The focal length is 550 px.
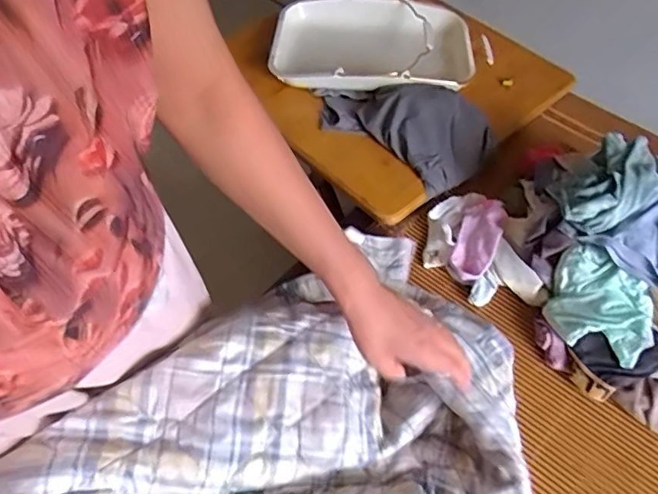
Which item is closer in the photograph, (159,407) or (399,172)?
(159,407)

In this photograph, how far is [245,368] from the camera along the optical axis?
64.1 centimetres

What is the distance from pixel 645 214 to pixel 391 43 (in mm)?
561

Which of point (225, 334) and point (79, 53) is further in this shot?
point (225, 334)

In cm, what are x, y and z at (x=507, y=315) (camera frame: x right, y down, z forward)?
(26.9, 10.3, 81.0)

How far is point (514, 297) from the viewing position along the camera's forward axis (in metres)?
0.813

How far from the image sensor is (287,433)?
0.613 meters

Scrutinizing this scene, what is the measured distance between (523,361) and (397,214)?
0.993 feet

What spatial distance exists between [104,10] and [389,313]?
0.317m

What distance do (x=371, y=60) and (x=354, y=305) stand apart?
68.5 centimetres

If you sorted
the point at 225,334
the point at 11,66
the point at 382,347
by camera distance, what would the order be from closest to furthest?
1. the point at 11,66
2. the point at 382,347
3. the point at 225,334

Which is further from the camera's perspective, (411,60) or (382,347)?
(411,60)

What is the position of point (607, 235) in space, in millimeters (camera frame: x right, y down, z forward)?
(382, -16, 734)

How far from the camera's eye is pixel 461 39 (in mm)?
1093

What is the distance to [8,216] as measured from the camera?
11.66 inches

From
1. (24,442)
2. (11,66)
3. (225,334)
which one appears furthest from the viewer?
(225,334)

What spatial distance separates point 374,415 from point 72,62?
1.671ft

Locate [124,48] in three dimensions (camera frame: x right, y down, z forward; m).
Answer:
(-0.103, -0.100, 0.284)

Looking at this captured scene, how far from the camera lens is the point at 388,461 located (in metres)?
0.667

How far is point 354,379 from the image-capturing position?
26.36 inches

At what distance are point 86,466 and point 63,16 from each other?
0.445 m

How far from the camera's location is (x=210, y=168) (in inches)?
17.57

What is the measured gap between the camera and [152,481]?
566 millimetres
